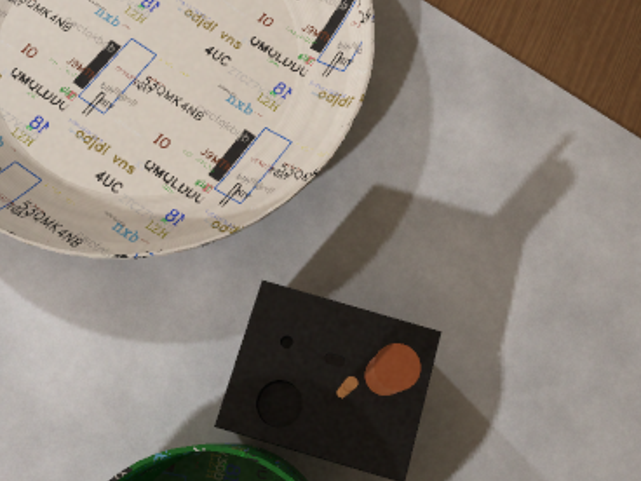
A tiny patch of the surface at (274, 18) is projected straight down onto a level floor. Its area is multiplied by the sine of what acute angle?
90 deg
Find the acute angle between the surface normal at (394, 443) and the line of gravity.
0 deg
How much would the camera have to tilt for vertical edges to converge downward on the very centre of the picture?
17 deg
